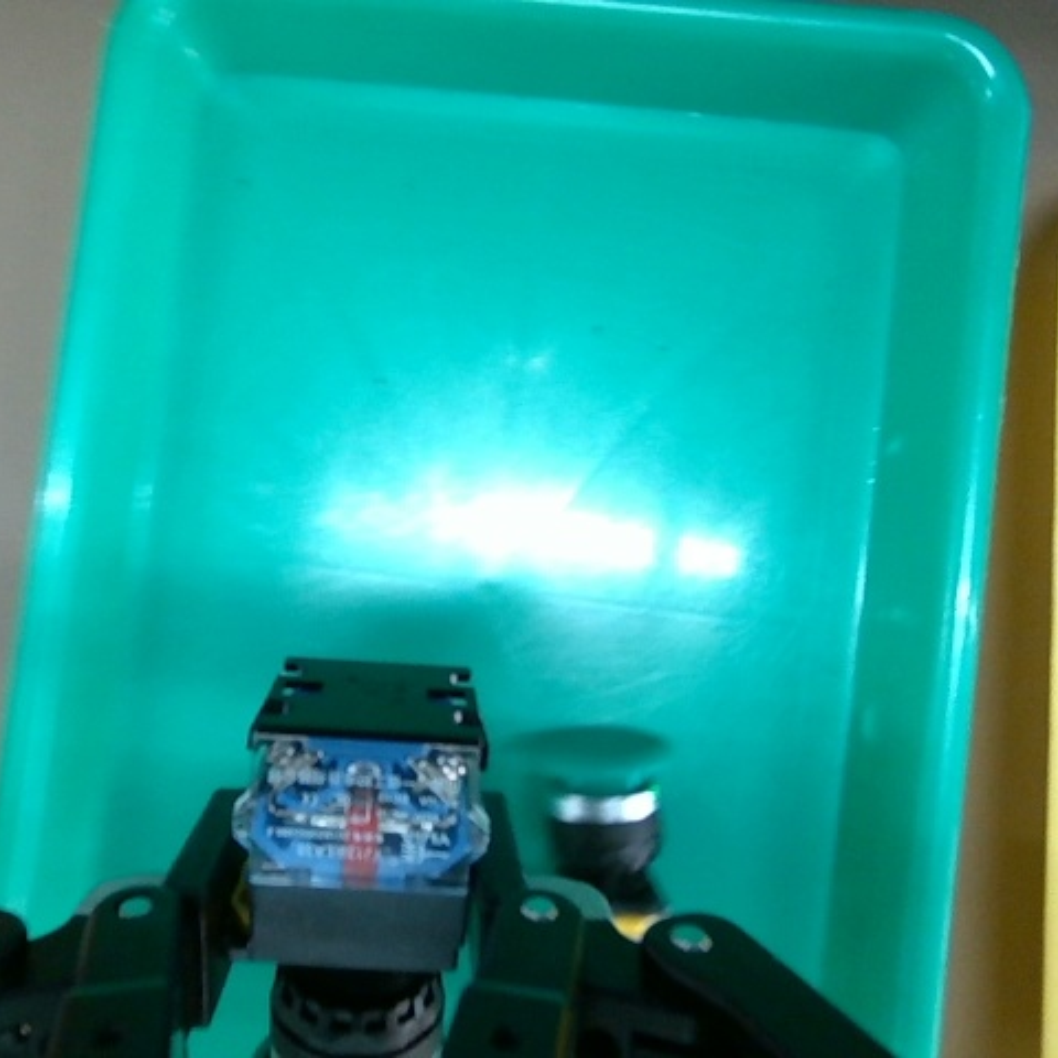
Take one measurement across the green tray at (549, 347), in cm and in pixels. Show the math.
Real span ≈ 25.2 cm
Edges: (56, 412), (986, 545)
Span in the image = √((986 - 56)² + (545 - 412)²) = 939 px
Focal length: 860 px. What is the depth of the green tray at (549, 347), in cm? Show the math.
Depth = focal length × real span / span in the image = 860 × 25.2 / 939 = 23.1 cm
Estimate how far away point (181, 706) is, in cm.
25.3
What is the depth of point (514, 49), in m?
0.24
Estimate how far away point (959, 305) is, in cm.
23.3
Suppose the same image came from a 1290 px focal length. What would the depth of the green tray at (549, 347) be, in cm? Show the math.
Depth = focal length × real span / span in the image = 1290 × 25.2 / 939 = 34.6 cm
